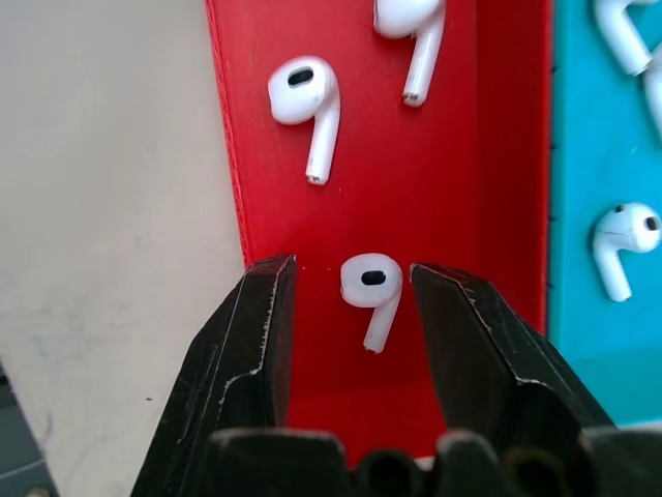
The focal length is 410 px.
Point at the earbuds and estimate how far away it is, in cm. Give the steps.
Position in the image: (369, 291)
Edge pixels: (371, 253), (371, 350)
Size in pixels = 350 − 253 = 97 px
Real size ≈ 3.0 cm
Depth = focal length × real size ÷ size in pixels = 410 × 3.0 ÷ 97 = 12.7 cm
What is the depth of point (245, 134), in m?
0.120
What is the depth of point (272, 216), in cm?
12.6
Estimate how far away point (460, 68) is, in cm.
12.0
